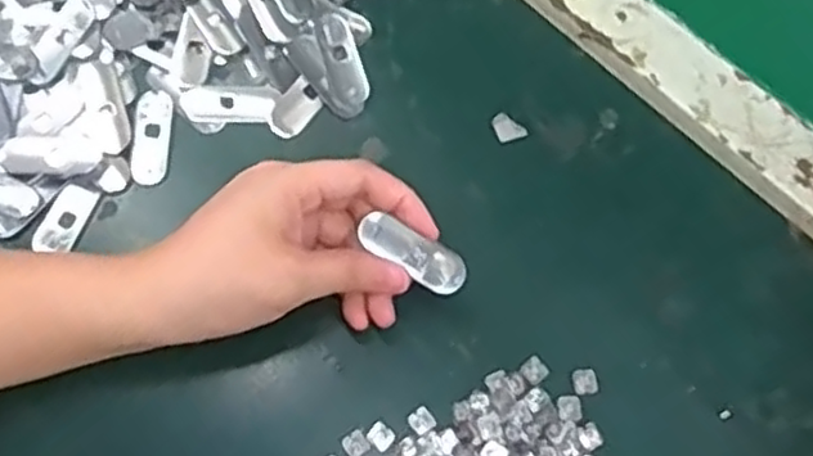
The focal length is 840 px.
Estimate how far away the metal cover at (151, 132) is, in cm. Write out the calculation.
Edges: (155, 90), (148, 187)
Actual size ≈ 4.9 cm
Apparent size = sqrt((155 - 148)^2 + (187 - 90)^2) = 97 px
Distance from the camera = focal length * actual size / apparent size = 840 * 4.9 / 97 = 42.4 cm
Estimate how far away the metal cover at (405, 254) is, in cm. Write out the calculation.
Edges: (361, 218), (463, 286)
Actual size ≈ 5.3 cm
Apparent size = sqrt((463 - 361)^2 + (286 - 218)^2) = 123 px
Distance from the camera = focal length * actual size / apparent size = 840 * 5.3 / 123 = 36.2 cm
